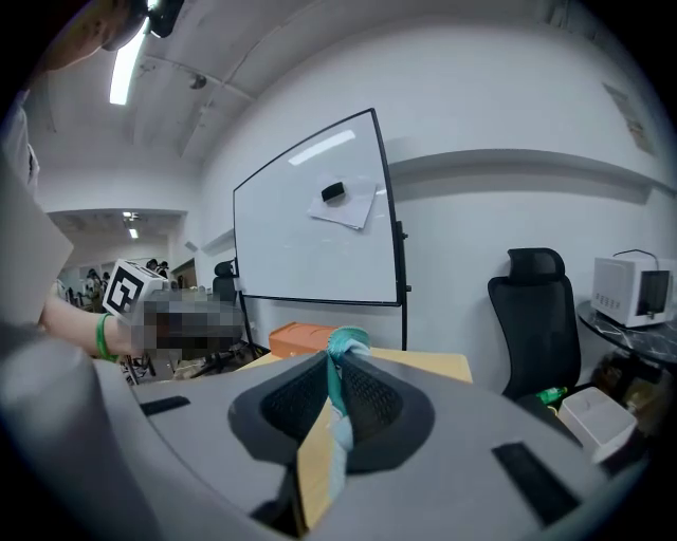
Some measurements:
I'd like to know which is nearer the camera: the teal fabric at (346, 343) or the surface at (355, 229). I'd say the teal fabric at (346, 343).
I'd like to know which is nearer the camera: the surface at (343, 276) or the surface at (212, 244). I'd say the surface at (343, 276).
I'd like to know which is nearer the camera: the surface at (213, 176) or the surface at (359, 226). I'd say the surface at (359, 226).
